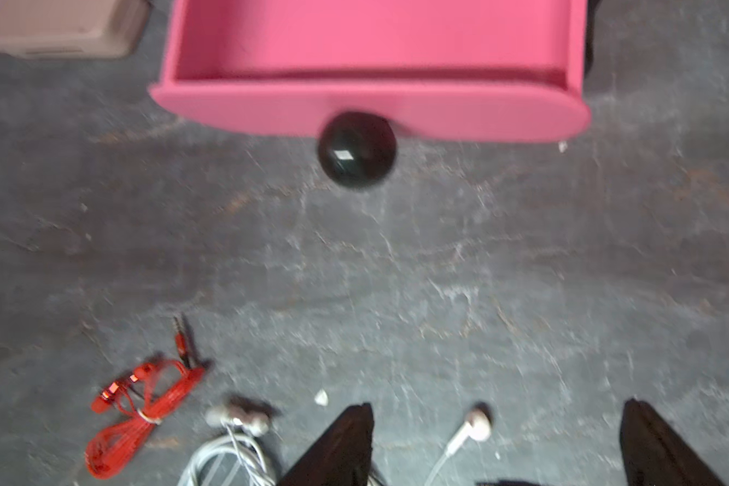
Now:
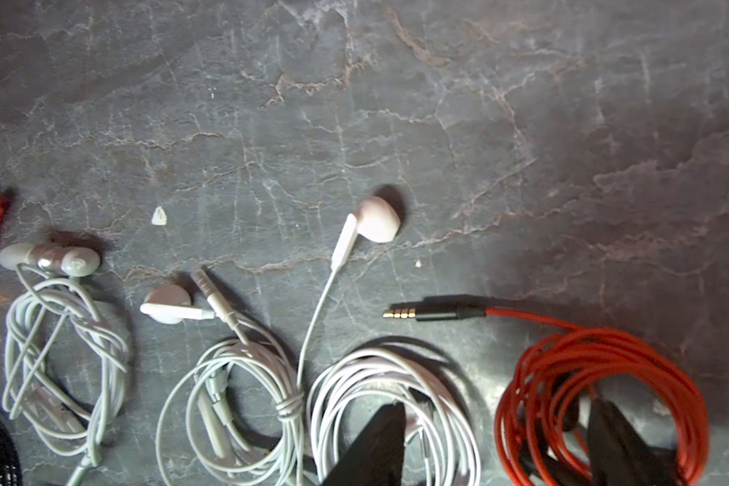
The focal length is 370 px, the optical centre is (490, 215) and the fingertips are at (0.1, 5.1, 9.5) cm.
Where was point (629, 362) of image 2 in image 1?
out of view
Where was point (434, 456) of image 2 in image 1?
out of view
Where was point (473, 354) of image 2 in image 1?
out of view
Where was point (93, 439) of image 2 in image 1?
out of view
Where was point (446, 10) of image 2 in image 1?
[526, 307]
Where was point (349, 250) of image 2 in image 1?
[460, 445]
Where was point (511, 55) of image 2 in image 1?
[561, 339]
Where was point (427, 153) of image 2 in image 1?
[509, 386]
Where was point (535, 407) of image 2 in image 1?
out of view
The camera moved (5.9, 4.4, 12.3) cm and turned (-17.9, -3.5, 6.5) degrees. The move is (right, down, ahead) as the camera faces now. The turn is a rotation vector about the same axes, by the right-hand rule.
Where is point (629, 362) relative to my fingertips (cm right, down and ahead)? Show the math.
Match in image 1: out of view, so can't triangulate
Estimated depth ≈ 11.2 cm
Right of the camera ≈ 4.2 cm
Down from the camera ≈ 4.2 cm
Offset = (right, down, depth) - fingertips = (4.2, 4.2, 11.2) - (0.1, 5.1, 9.5) = (4.1, -0.9, 1.7) cm
Between the fingers? no
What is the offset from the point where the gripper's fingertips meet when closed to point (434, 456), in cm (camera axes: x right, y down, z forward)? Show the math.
Match in image 1: out of view, so can't triangulate
Estimated depth ≈ 12.7 cm
Right of the camera ≈ -1.9 cm
Down from the camera ≈ 7.7 cm
Offset = (right, down, depth) - fingertips = (-1.9, 7.7, 12.7) - (0.1, 5.1, 9.5) = (-2.0, 2.6, 3.2) cm
Between the fingers? no
